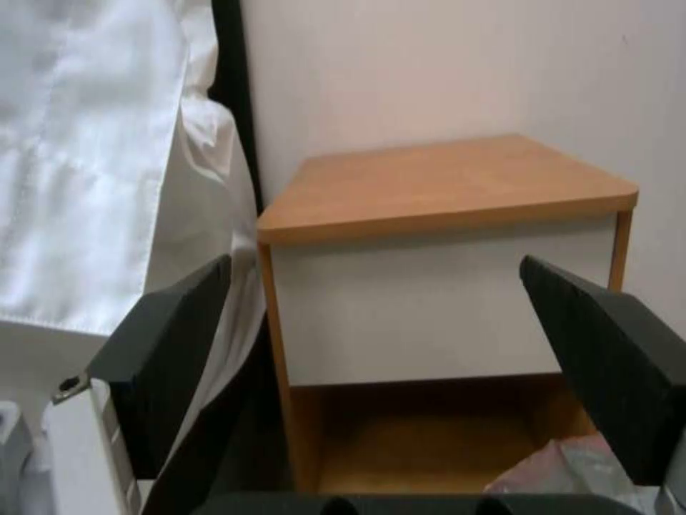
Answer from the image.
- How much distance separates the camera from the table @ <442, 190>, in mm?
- ~400 mm
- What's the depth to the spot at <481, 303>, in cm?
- ~38.6 cm
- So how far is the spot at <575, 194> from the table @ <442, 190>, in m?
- ~0.129 m
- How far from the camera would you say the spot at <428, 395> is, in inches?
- ~28.2 in
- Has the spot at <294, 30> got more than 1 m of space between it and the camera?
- no
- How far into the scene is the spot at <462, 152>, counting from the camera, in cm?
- ~56.2 cm
